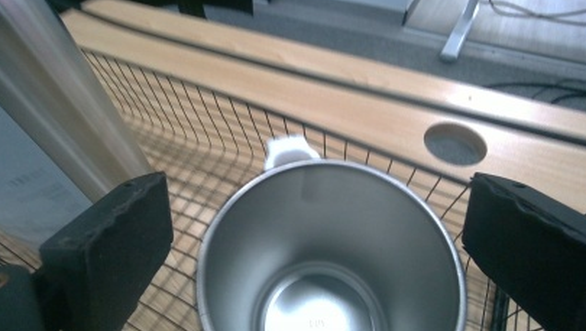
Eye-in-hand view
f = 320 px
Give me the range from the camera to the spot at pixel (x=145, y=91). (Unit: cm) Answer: 33.2 centimetres.
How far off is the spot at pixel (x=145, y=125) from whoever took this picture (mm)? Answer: 302 millimetres.
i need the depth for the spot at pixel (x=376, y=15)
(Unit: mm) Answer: 1632 millimetres.
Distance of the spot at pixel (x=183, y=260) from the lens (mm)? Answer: 213 millimetres.
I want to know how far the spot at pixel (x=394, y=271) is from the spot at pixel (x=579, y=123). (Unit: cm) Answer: 26.6 centimetres.
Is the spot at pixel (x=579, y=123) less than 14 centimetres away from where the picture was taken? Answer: No.
